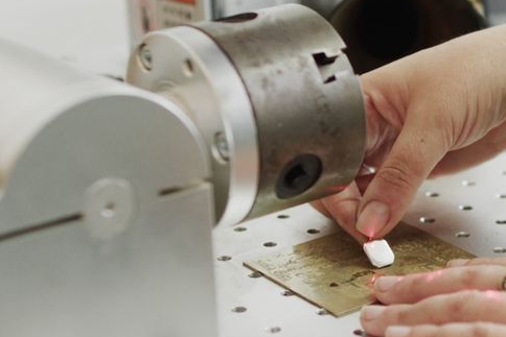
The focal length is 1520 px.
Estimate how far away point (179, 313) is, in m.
0.526
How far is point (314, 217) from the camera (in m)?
0.702
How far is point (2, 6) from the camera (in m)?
0.929
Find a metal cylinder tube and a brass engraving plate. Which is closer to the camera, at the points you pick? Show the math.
Metal cylinder tube: at (262, 104), depth ≈ 53.9 cm
Brass engraving plate: at (351, 266), depth ≈ 64.6 cm
Compare the depths: 53.9 < 64.6
Closer to the camera: metal cylinder tube
